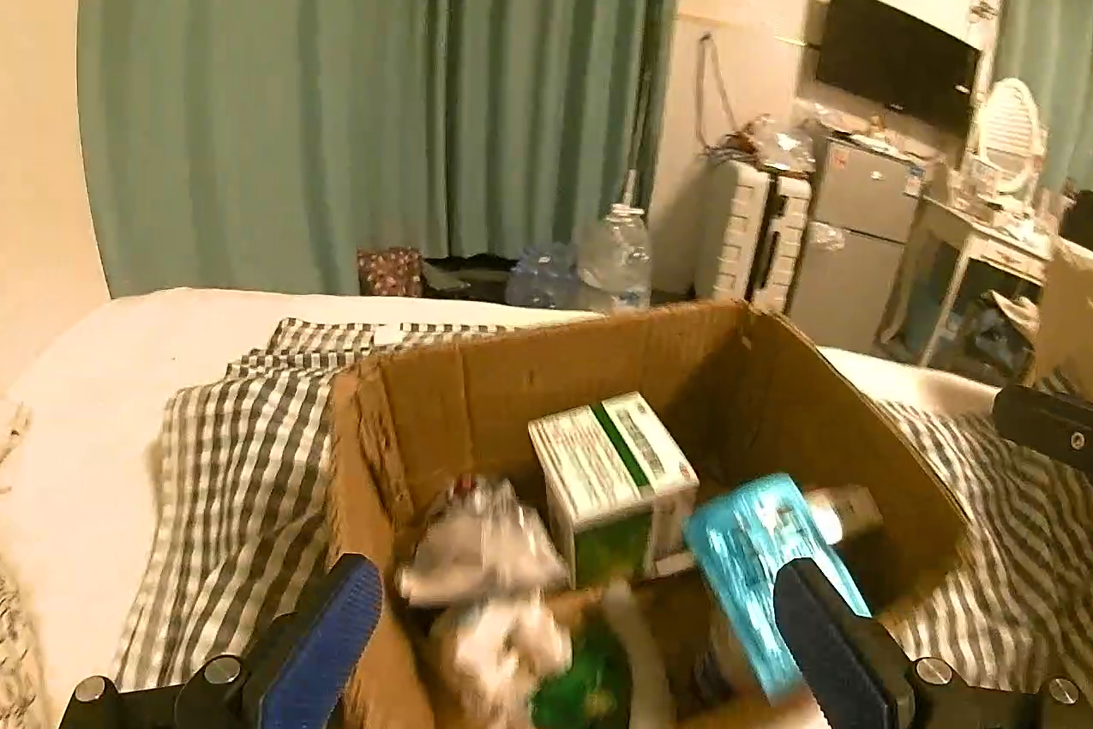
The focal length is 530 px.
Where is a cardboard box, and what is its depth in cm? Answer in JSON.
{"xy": [618, 480], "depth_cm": 28.5}
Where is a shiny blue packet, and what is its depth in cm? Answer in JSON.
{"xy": [741, 539], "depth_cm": 23.3}
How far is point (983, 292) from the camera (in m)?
1.493
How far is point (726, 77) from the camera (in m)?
1.631
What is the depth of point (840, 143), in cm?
139.7
